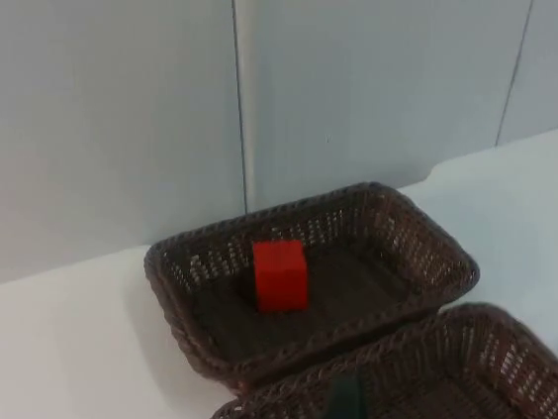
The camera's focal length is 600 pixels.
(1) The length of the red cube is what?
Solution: approx. 7.0 centimeters
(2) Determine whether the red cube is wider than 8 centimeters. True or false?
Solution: false
